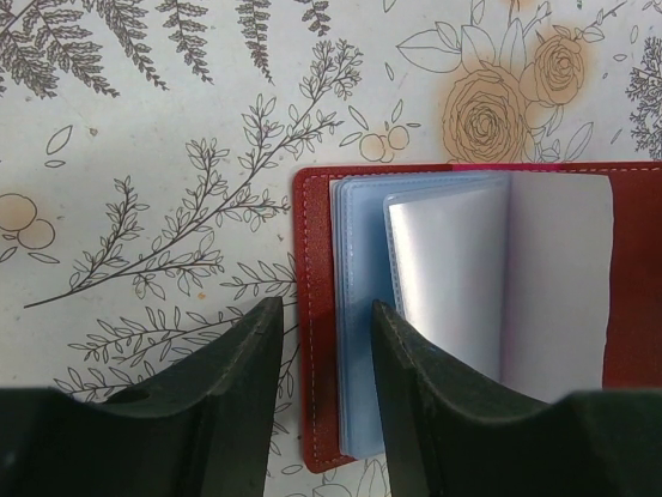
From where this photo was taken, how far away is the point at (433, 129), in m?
0.16 m
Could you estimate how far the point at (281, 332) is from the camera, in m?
0.15 m
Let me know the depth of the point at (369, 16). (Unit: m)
0.15 m
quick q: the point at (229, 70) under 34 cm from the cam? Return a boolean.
true
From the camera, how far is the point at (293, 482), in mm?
164 mm
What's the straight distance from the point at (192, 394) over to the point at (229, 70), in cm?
10 cm
